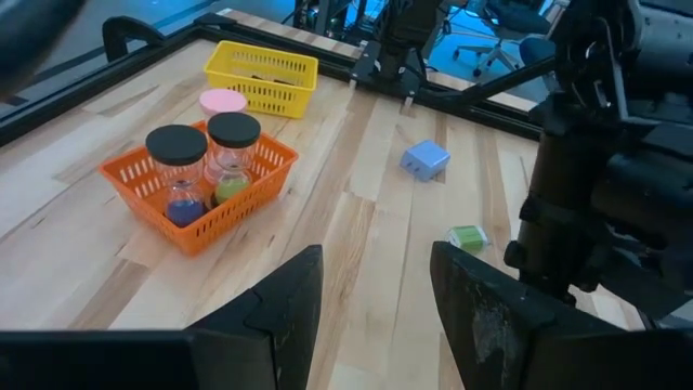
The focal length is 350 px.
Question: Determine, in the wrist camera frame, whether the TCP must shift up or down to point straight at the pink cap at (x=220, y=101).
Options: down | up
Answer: up

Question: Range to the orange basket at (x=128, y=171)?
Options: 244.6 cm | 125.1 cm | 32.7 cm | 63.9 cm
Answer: 32.7 cm

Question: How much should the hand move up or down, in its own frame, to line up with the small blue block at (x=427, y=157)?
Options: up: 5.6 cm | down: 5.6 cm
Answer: down: 5.6 cm

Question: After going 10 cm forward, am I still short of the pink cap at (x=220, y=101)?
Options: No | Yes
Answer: Yes

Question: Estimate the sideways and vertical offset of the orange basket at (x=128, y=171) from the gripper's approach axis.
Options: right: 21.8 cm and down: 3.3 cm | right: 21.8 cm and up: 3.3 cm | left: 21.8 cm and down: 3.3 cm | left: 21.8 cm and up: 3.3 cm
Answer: left: 21.8 cm and down: 3.3 cm

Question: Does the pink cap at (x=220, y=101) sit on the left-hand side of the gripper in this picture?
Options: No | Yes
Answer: Yes

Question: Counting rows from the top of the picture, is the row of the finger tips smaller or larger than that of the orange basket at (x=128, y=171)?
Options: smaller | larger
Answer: larger

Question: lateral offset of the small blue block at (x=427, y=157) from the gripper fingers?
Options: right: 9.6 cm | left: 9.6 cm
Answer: right: 9.6 cm

